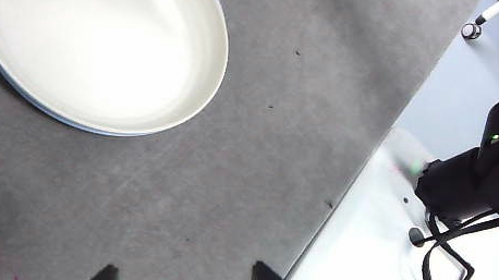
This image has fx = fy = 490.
Need to know: does aligning with the white plate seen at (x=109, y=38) require a leftward move of the jaws? Reply YES or NO.
YES
If the end effector travels 21 centimeters straight along where it's pointed, does it stop short of the white plate? Reply YES or NO.
YES
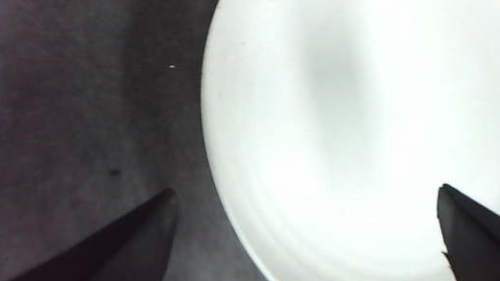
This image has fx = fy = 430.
Need to know: does aligning with the white plate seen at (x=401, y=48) require a leftward move of the jaws? Reply YES or NO.
NO
If the end effector travels 5.4 centimeters straight along where it's pointed, does it stop short of the white plate? Reply YES or NO.
YES
